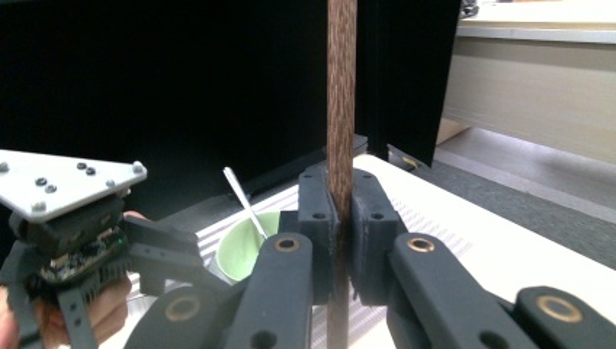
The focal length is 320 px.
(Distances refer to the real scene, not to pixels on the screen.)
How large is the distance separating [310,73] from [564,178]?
4.366ft

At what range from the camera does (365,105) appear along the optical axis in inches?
67.76

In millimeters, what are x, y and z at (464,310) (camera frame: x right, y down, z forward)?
(25, 22, 50)

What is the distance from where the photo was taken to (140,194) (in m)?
1.26

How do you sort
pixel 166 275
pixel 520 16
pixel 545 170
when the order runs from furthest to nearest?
pixel 545 170
pixel 520 16
pixel 166 275

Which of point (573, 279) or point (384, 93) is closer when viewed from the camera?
point (573, 279)

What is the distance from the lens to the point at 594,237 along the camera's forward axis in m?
1.23

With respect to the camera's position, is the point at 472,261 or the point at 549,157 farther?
the point at 549,157

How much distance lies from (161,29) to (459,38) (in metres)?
1.29

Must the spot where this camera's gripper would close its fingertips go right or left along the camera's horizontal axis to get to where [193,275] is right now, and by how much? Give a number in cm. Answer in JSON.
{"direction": "left", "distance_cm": 8.4}

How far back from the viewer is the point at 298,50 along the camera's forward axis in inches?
58.03

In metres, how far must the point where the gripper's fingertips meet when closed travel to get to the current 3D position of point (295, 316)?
0.07

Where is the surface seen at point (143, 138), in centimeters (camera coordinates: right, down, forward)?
(-61.9, -13.0, 118.5)

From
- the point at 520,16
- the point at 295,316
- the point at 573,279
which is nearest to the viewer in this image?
the point at 295,316

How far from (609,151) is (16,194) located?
1.66 meters

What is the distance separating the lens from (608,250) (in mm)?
1170

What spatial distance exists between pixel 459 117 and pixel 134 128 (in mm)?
1528

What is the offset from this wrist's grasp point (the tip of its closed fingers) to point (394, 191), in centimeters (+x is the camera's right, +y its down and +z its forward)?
(14.4, 2.5, 44.3)

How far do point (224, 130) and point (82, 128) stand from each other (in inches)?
20.40

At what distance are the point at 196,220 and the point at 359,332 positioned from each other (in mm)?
1215

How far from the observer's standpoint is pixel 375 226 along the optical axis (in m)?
0.07

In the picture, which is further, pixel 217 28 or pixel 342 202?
pixel 217 28

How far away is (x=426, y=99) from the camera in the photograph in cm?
139.7

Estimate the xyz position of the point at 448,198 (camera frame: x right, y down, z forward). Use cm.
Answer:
(23.3, 4.1, 52.1)

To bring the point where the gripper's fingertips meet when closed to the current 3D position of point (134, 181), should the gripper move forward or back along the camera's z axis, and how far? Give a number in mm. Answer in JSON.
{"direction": "forward", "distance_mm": 72}

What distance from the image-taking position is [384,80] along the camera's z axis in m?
1.55

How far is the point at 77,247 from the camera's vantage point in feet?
0.61
